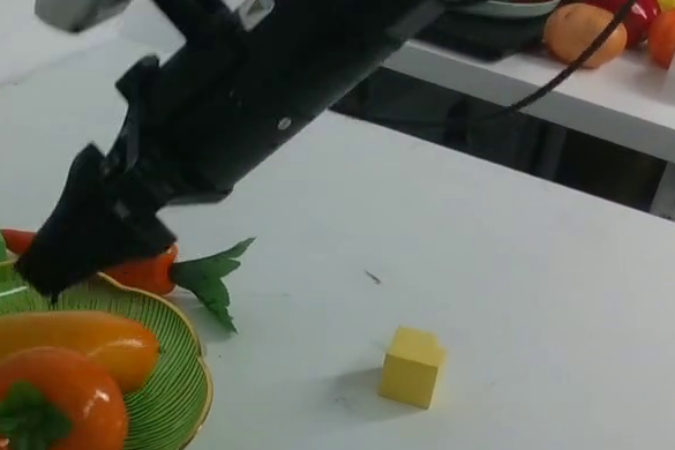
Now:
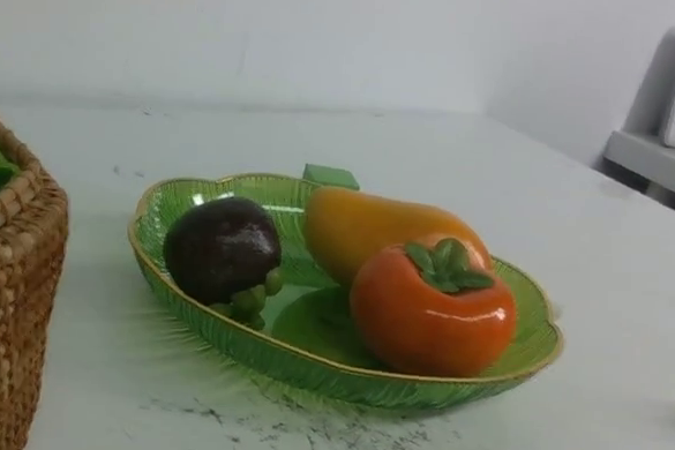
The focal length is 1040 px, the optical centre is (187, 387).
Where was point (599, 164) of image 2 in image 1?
hidden
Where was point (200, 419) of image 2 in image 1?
out of view
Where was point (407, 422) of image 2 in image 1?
out of view
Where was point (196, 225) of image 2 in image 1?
out of view
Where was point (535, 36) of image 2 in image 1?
out of view
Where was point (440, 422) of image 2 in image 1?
out of view
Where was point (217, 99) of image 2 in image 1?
out of view
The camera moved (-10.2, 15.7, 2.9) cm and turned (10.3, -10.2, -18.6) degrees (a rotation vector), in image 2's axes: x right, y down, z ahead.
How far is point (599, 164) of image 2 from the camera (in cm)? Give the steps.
Match in image 1: hidden, so can't triangulate
Depth: about 135.1 cm
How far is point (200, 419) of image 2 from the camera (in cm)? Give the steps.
Match in image 1: out of view, so can't triangulate
Depth: about 50.1 cm
